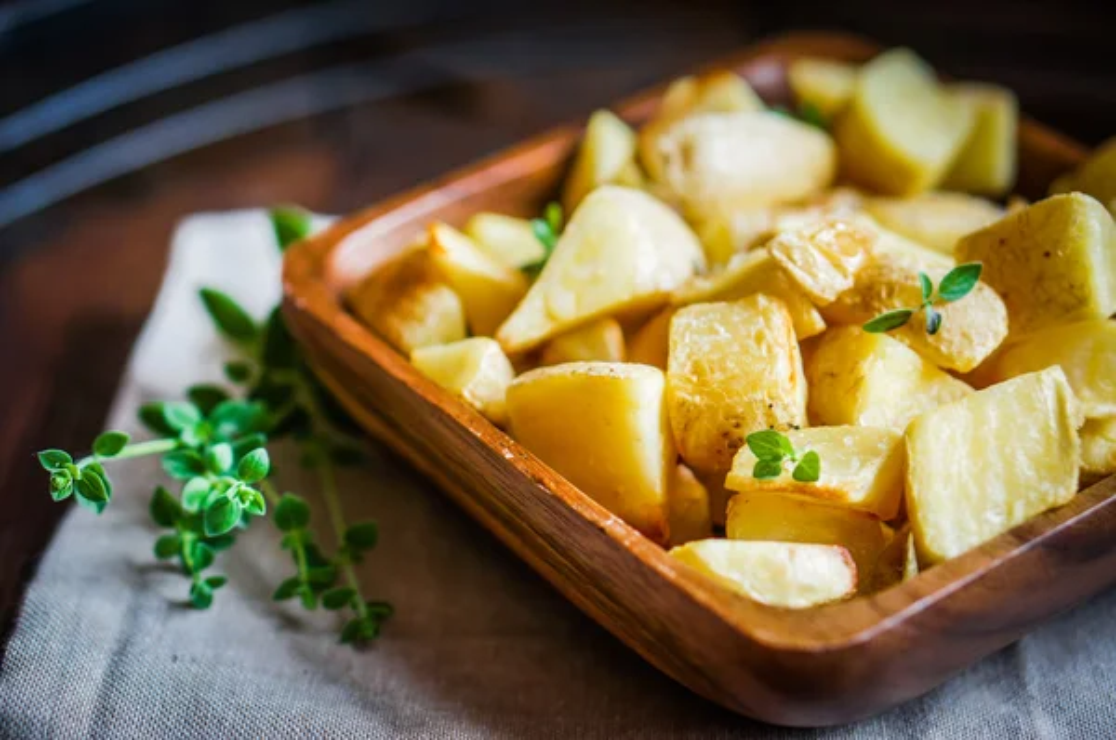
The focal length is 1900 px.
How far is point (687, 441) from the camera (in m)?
0.308
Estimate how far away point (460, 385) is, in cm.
32.0
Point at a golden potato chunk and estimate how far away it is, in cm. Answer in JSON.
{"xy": [605, 266], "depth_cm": 32.9}
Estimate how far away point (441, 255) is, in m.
0.340
